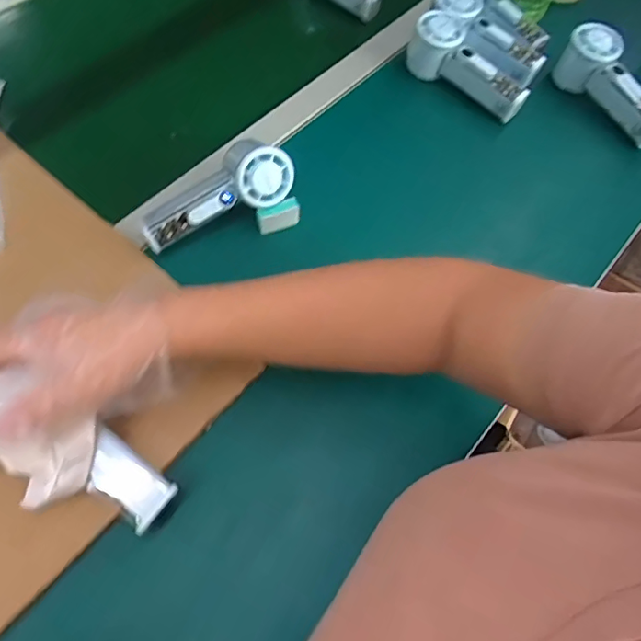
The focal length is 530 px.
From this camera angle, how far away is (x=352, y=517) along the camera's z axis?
0.483 m

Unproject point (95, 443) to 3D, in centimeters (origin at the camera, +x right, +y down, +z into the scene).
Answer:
(-16.2, 8.8, 38.4)

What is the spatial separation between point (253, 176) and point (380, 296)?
198 mm

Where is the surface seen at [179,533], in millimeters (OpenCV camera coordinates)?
(-118, 176, 454)

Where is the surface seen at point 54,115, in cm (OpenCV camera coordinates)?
(-59.8, -46.1, 114.9)

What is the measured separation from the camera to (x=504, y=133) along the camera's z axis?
69.9cm

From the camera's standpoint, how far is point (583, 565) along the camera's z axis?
0.227 m

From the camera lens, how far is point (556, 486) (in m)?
0.257

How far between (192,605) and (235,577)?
0.039 m

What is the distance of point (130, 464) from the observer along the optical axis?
0.396 metres

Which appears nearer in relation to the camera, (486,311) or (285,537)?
(486,311)

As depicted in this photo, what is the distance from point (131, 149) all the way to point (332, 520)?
1.007m

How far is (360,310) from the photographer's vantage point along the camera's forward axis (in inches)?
14.53

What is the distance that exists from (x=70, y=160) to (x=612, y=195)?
3.684ft

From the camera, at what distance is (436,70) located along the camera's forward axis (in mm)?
616

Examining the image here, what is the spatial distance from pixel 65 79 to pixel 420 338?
3.604 feet

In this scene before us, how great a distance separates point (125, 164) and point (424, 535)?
116.4 centimetres

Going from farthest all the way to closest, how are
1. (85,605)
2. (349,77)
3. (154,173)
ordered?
(154,173) → (349,77) → (85,605)

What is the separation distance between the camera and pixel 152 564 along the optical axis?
0.439 meters

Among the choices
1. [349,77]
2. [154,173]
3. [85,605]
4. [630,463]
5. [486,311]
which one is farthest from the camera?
[154,173]

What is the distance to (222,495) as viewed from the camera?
0.472 m

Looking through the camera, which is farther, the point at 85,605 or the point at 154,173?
the point at 154,173

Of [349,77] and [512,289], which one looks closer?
[512,289]
